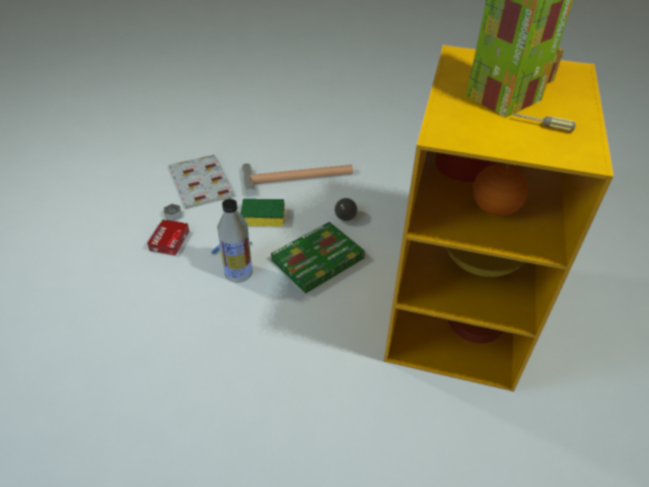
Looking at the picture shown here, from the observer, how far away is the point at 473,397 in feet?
3.383

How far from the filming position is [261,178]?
1.460 m

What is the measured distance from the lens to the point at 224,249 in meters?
1.160

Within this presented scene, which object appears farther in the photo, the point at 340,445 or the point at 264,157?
the point at 264,157

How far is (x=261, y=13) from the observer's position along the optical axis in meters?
2.277

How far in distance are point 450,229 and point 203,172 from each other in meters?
0.824

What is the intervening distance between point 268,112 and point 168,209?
1.719 ft

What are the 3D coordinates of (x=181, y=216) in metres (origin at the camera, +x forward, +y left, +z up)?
(1.373, 0.350, 0.066)

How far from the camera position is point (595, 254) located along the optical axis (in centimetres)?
130.5

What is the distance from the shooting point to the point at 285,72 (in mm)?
1920

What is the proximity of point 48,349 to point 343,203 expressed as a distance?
2.295 ft

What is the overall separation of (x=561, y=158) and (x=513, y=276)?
344mm

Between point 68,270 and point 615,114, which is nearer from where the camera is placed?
point 68,270

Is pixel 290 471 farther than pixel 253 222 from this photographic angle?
No

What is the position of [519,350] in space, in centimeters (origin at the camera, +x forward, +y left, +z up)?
(103.1, -35.8, -19.6)

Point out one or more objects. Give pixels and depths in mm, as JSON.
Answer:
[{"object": "box", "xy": [168, 236], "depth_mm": 1285}, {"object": "bottle", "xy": [234, 244], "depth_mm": 1144}, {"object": "hammer", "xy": [288, 176], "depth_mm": 1470}, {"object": "sponge", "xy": [264, 212], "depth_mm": 1342}]

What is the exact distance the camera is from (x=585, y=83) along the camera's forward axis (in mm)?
866

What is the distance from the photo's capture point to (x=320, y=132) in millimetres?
1657
